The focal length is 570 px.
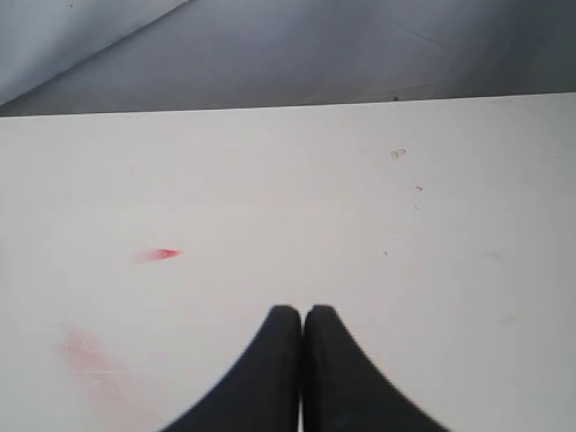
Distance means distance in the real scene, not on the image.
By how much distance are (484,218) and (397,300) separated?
12.4 cm

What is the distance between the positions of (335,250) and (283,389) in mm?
368

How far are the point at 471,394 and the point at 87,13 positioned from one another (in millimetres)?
854

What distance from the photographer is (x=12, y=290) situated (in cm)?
43.8

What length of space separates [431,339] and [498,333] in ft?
0.141

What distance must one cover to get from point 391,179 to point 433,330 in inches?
7.54

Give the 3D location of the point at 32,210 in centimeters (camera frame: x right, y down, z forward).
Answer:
(-23.5, -0.5, 53.2)

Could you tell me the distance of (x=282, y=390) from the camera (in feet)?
0.268

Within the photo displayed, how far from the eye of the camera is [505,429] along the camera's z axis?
1.014 ft

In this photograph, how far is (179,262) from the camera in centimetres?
45.0

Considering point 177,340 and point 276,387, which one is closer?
point 276,387

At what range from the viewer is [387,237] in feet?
1.497

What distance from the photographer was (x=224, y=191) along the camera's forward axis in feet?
1.755

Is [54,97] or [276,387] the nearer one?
[276,387]

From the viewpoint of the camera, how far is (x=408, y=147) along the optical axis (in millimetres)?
579

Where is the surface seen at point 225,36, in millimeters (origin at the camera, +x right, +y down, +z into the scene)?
(-102, -295, 940)

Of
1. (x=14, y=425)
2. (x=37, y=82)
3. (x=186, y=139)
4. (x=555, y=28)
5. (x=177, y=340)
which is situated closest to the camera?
(x=14, y=425)

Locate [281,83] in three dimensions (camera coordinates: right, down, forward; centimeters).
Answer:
(-1.2, -22.7, 97.8)

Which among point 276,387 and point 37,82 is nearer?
point 276,387

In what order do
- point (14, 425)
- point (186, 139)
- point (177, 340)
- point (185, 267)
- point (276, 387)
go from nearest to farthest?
point (276, 387)
point (14, 425)
point (177, 340)
point (185, 267)
point (186, 139)

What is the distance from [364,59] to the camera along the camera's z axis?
945 millimetres

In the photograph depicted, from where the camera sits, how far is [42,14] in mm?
936

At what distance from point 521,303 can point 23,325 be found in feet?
1.129
